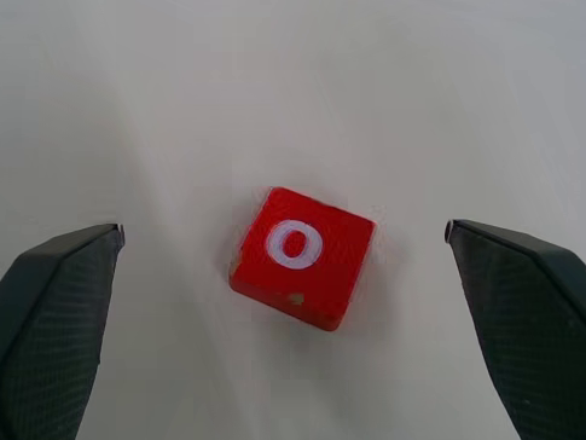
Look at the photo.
Operator: Estimate the distance between the camera and the spot at column 204, row 215. Answer in cm. Leave out the unit.
Robot: 13.2
Operator: Is the spot at column 312, row 333 located more distant from the camera compared to the spot at column 17, row 281? Reply YES or NO.
Robot: YES
Operator: How far into the scene is the spot at column 295, row 219, counting from the camera? Answer in cm. Leave out the unit.
Robot: 12.2
Operator: Which one is less deep in the scene, the spot at column 387, row 276 or the spot at column 568, row 281?
Robot: spot at column 568, row 281
Operator: is the spot at column 578, row 316 further away than 10cm from cam
Reply YES or NO.
Robot: NO
Operator: Give the 3D distance separating the spot at column 295, row 219 and the spot at column 387, row 276. Answer in cm. Leave out the unit.
Robot: 2.8
